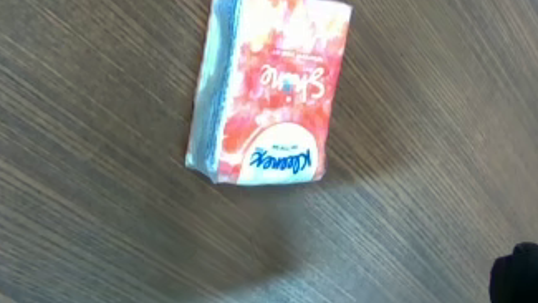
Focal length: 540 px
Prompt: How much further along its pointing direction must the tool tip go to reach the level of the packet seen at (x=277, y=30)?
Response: 0.116 m forward.

